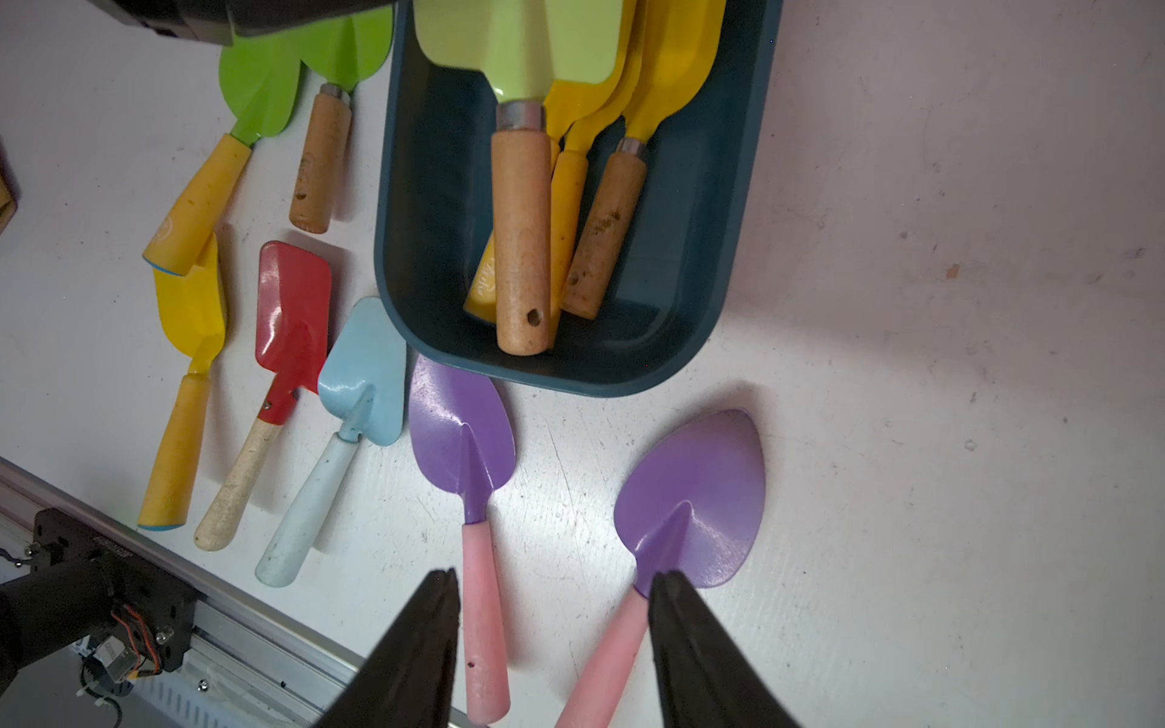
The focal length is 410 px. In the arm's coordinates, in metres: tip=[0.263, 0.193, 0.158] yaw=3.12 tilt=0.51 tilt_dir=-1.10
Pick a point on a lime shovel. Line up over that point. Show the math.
Lime shovel: at (522, 240)
Where the gripper would land: (632, 452)
Offset right in the picture ~ -0.042 m
Offset up in the picture ~ 0.100 m
Picture right, in the arm's axes = (cos(yaw), sin(yaw)) = (cos(3.12), sin(3.12)) = (-1.000, 0.022)
Picture up, in the arm's axes = (-sin(yaw), cos(yaw)) = (-0.022, -1.000)
Move = offset right * picture right + offset up * picture up = -0.042 * (-1.000, 0.022) + 0.100 * (-0.022, -1.000) = (0.040, -0.101) m
New position = tip + move = (0.263, 0.193) + (0.040, -0.101) = (0.303, 0.092) m
Distance to move = sqrt(0.040**2 + (-0.101)**2) = 0.109 m
Lined up before the move (within 0.02 m)? 0.109 >= 0.02, so no
